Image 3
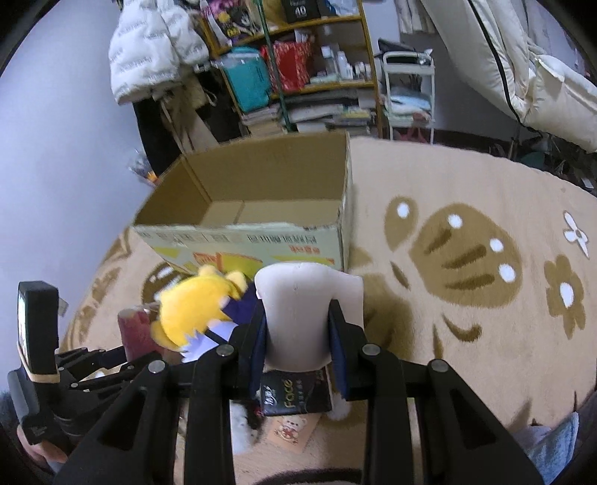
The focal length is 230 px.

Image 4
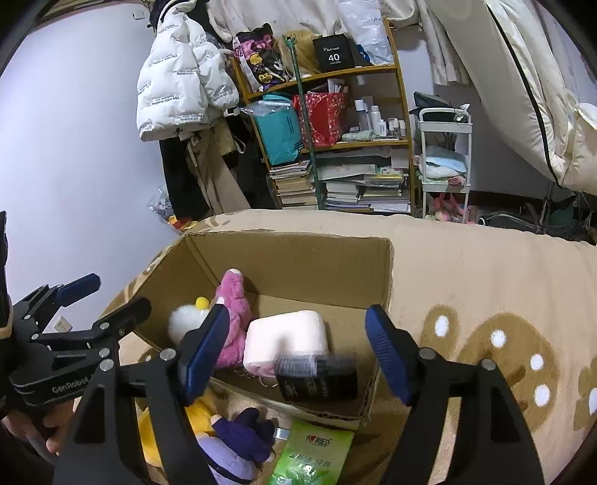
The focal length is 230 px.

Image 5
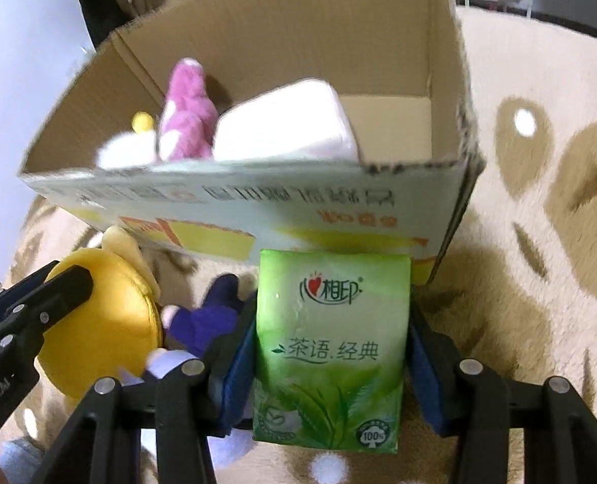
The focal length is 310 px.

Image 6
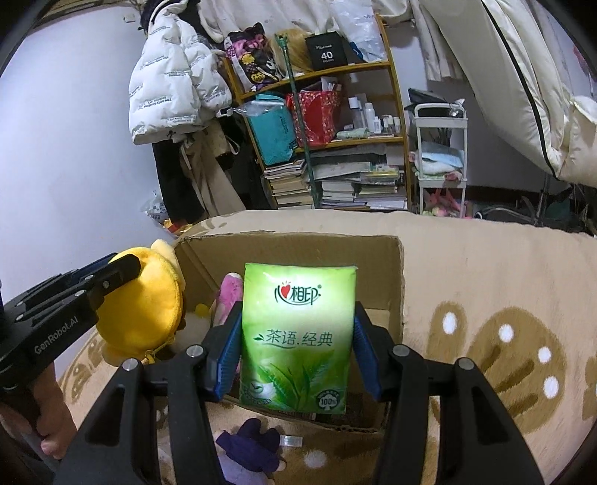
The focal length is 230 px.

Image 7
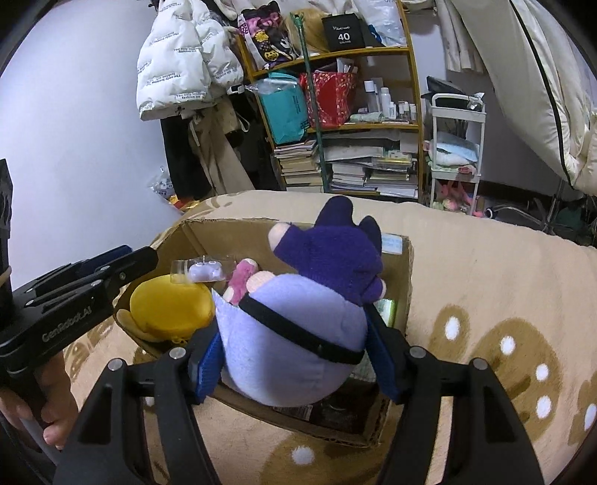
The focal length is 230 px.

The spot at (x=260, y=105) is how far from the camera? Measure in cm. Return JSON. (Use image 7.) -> {"result_cm": 87.1}
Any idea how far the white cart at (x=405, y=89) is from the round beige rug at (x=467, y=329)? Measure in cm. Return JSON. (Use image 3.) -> {"result_cm": 103.0}
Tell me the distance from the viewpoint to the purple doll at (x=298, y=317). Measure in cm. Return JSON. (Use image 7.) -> {"result_cm": 8.4}
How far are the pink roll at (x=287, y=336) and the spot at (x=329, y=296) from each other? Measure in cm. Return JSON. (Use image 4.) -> {"result_cm": 8.1}
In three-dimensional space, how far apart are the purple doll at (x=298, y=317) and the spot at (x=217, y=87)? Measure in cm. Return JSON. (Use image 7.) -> {"result_cm": 102.8}
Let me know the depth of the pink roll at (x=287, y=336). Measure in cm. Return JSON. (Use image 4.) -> {"result_cm": 19.8}
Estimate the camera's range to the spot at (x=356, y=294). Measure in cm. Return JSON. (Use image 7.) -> {"result_cm": 9.9}
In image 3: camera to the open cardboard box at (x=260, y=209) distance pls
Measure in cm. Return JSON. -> {"result_cm": 34.5}
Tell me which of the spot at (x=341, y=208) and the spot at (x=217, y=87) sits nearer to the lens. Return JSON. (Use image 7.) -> {"result": "spot at (x=341, y=208)"}
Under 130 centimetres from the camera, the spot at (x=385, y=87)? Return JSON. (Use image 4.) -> {"result": true}
